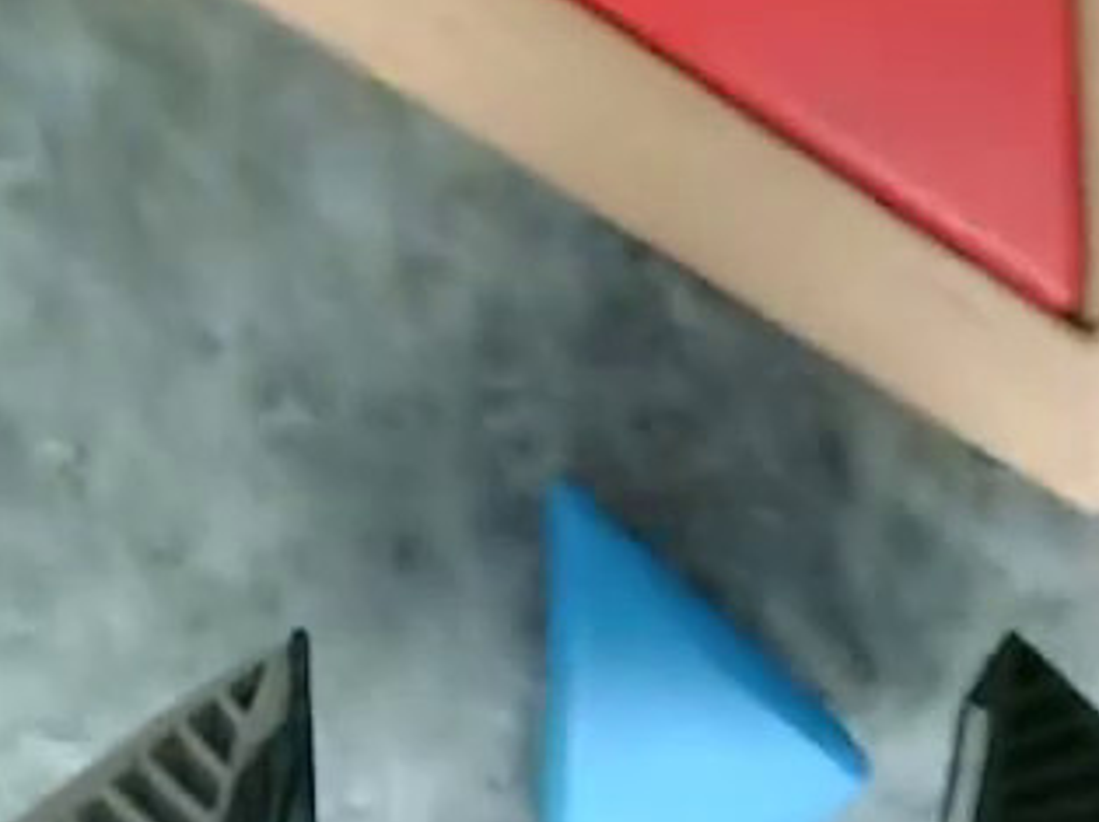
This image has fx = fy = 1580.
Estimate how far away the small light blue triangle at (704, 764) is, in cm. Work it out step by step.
Real size ≈ 2.5 cm
Opposite edges: (537, 764), (866, 764)
Size in pixels = 866 - 537 = 329 px
Depth = focal length · real size / size in pixels = 1580 · 2.5 / 329 = 12.0 cm
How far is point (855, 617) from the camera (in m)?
0.121
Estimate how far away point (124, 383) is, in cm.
10.8
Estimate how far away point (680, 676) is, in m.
0.114
